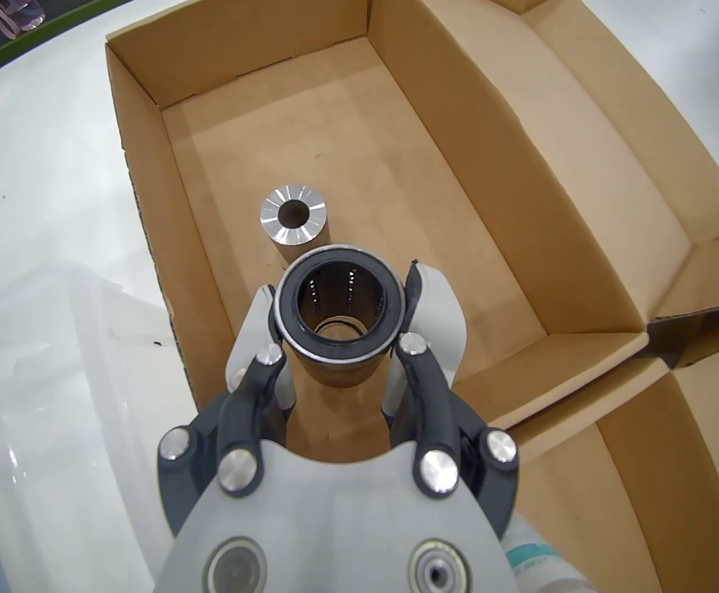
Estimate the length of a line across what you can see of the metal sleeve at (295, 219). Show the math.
Actual size: about 3.6 cm
Edges: (267, 234), (325, 204)
Size in the image = sqrt((325 - 267)^2 + (234 - 204)^2) = 65 px
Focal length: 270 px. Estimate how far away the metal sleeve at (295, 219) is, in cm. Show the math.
Depth = focal length * actual size / size in the image = 270 * 3.6 / 65 = 15.0 cm
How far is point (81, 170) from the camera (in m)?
0.219
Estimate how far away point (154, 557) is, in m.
0.157
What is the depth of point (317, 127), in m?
0.218
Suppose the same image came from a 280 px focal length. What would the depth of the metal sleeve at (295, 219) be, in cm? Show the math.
Depth = focal length * actual size / size in the image = 280 * 3.6 / 65 = 15.5 cm
